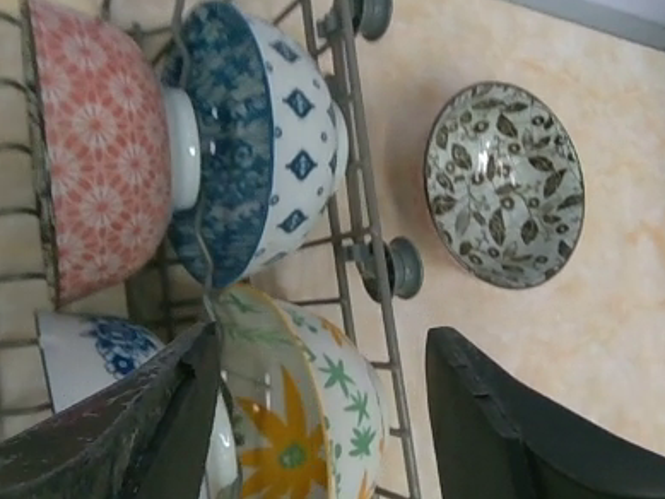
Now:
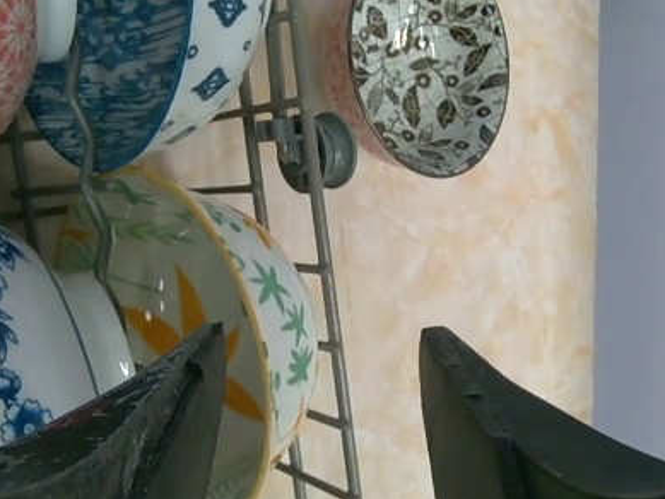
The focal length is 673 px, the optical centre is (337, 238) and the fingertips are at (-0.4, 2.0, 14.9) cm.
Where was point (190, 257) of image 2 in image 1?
[289, 356]
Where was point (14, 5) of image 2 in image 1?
[155, 176]
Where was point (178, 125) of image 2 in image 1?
[270, 252]
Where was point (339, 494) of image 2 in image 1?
out of view
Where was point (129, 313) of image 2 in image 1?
[240, 401]
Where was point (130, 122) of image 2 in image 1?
[244, 249]
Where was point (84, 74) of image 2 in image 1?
[213, 214]
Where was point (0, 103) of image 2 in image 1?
[145, 241]
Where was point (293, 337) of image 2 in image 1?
[356, 417]
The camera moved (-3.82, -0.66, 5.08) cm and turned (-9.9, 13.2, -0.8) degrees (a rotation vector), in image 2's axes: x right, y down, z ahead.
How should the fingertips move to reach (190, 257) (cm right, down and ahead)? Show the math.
Same point in image 1: (289, 356)
Lens distortion: small
With the camera's turn undone = (289, 356) rotated by (9.9, -13.2, 0.8) degrees = (128, 239)
Disparity in x = 128 − 190 = -62 px
Pixels from centre = 128 − 337 = -209 px
Depth = (focal length × move right − pixels from centre × move ahead) / disparity = (673 × (-3.82) − (-209) × 5.08) / (-62) = (-2570.86 − (-1061.72)) / (-62) = -1509.14 / (-62) = 24.3 cm
Right of the camera = (x − centre x) × depth / focal length = (190 − 337) × 24.3 / 673 = -5.3 cm
Down from the camera = (y − centre y) × depth / focal length = (257 − 238) × 24.3 / 673 = 0.7 cm
From the fingertips = (right, down, depth) − fingertips = (-5.3, 0.7, 24.3) − (-0.4, 2.0, 14.9) = (-4.9, -1.3, 9.4) cm
Would the fingertips close on that exact spot? no
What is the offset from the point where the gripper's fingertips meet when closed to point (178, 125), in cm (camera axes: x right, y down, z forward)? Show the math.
Same point in image 1: (270, 252)
Lens distortion: small
With the camera's turn undone = (270, 252) rotated by (9.9, -13.2, 0.8) degrees = (105, 130)
Disparity in x = 105 − 178 = -73 px
Pixels from centre = 105 − 337 = -232 px
Depth = (focal length × move right − pixels from centre × move ahead) / disparity = (673 × (-3.82) − (-232) × 5.08) / (-73) = (-2570.86 − (-1178.56)) / (-73) = -1392.3 / (-73) = 19.1 cm
Right of the camera = (x − centre x) × depth / focal length = (178 − 337) × 19.1 / 673 = -4.5 cm
Down from the camera = (y − centre y) × depth / focal length = (125 − 238) × 19.1 / 673 = -3.2 cm
From the fingertips = (right, down, depth) − fingertips = (-4.5, -3.2, 19.1) − (-0.4, 2.0, 14.9) = (-4.1, -5.2, 4.2) cm
Would the fingertips close on that exact spot? no
